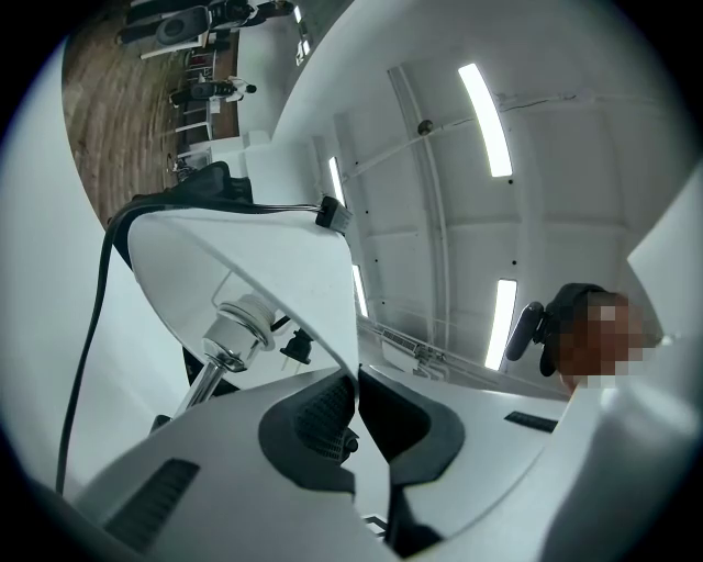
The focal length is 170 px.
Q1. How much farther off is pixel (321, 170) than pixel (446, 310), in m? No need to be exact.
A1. About 1.1 m.

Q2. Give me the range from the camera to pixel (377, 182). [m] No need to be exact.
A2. About 2.9 m.

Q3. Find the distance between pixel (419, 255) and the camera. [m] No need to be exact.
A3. About 2.8 m.

